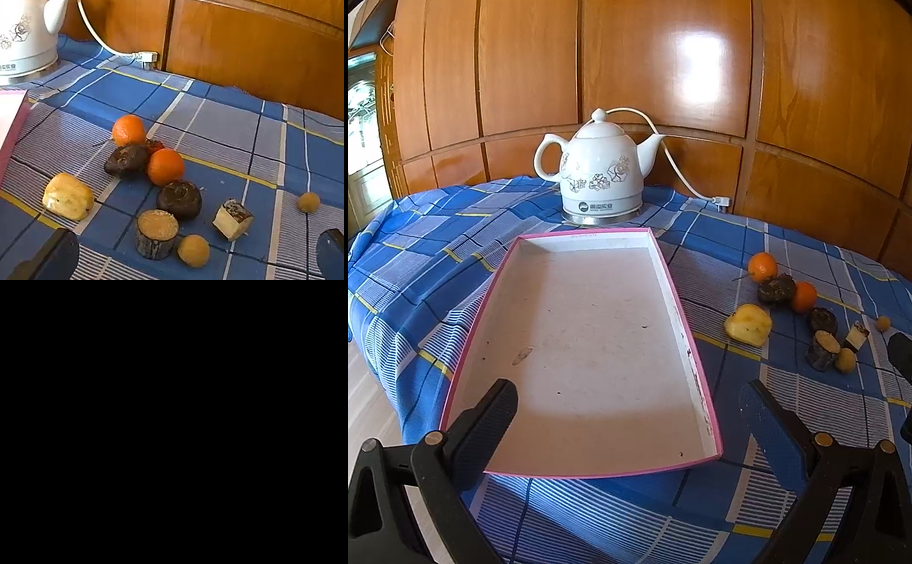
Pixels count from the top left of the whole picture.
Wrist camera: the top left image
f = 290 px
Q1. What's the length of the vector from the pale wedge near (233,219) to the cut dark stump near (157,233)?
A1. 0.067m

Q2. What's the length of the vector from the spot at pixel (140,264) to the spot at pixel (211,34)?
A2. 0.409m

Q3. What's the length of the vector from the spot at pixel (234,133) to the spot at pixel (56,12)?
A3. 0.342m

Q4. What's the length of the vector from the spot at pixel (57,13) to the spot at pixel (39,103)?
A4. 0.158m

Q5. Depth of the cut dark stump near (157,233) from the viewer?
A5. 0.221m

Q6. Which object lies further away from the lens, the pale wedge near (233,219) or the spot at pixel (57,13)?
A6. The spot at pixel (57,13)

